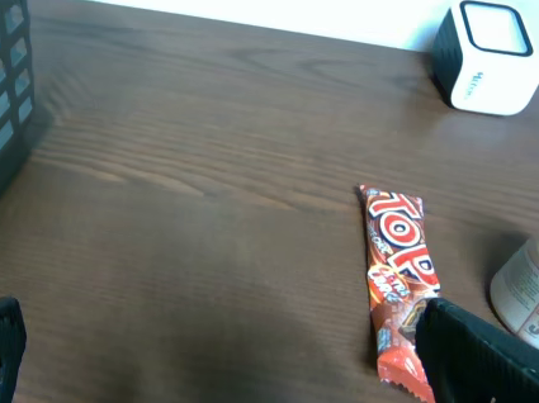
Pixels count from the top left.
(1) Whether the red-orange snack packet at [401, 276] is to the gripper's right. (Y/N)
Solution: Y
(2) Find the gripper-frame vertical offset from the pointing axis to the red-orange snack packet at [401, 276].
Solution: You'd move 4.2 inches down.
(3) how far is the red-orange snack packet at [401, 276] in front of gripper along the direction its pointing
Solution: Looks like 5.6 inches.
